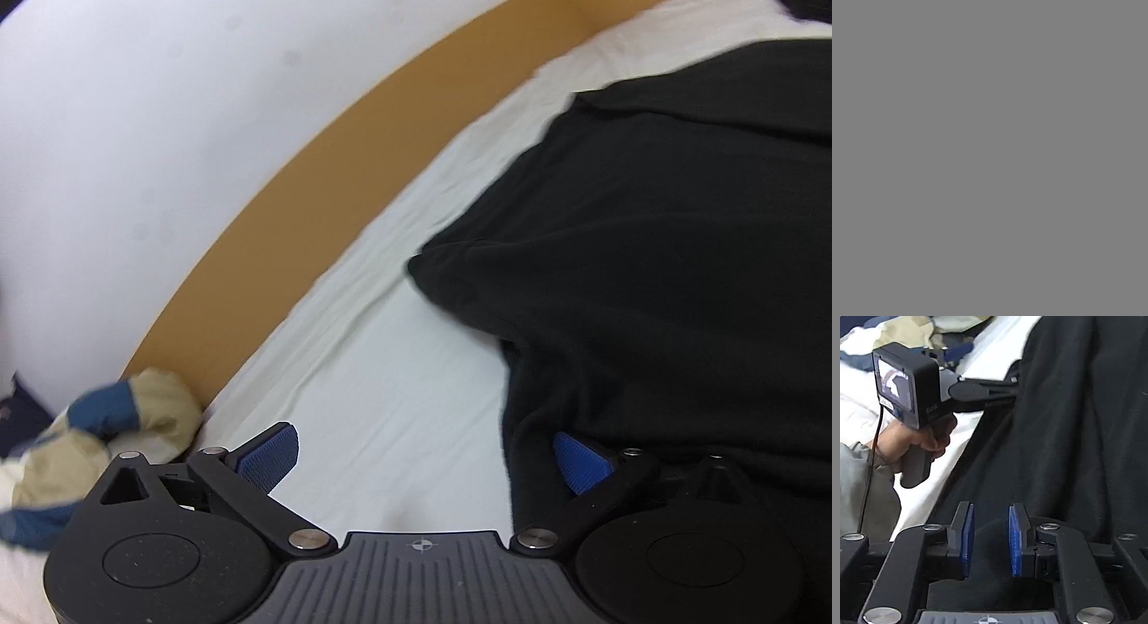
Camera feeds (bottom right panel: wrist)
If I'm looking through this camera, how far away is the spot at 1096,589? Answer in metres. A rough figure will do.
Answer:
0.07 m
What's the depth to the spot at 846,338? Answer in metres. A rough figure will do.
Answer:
0.99 m
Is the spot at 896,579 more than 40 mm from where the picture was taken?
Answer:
yes
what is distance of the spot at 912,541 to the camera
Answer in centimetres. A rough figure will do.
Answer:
9 cm
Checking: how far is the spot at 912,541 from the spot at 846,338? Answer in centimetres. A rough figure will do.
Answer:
108 cm
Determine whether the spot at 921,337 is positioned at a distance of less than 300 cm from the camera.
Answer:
yes
